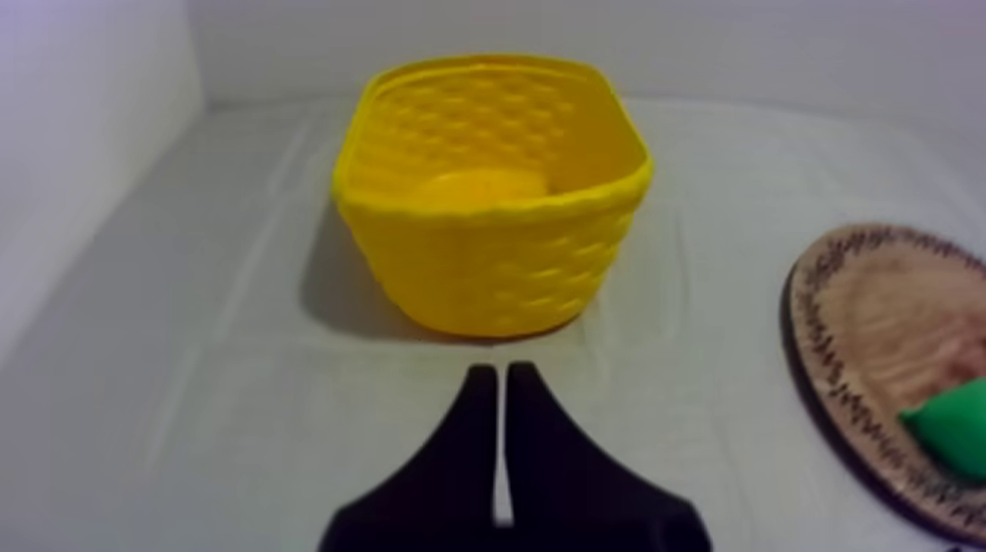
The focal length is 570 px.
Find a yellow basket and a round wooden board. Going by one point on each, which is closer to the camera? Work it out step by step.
Yellow basket: pixel (490, 119), depth ≈ 48.5 cm
Round wooden board: pixel (885, 289), depth ≈ 40.4 cm
Depths: 40.4 < 48.5
Answer: round wooden board
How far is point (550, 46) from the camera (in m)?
0.625
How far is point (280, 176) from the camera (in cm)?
53.2
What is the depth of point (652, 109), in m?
0.643
